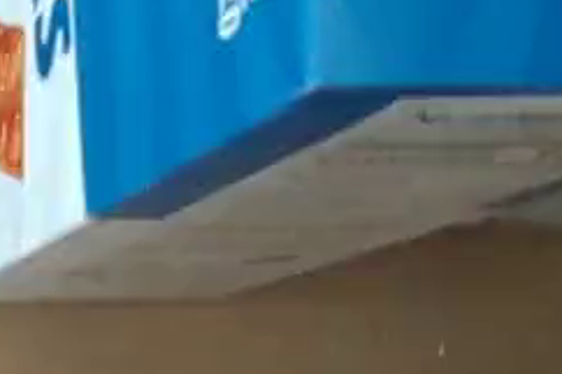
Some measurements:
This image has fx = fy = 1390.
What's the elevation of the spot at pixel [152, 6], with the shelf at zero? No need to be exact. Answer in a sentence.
Relative to the shelf, the height of the spot at pixel [152, 6] is 166 mm.
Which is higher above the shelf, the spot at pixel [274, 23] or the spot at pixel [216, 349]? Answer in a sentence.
Of the spot at pixel [274, 23] and the spot at pixel [216, 349], the spot at pixel [274, 23] is higher.
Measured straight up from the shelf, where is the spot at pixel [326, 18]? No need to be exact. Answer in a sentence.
Relative to the shelf, the height of the spot at pixel [326, 18] is 211 mm.
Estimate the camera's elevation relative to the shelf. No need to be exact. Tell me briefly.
The lens's height over the shelf is 326 mm.
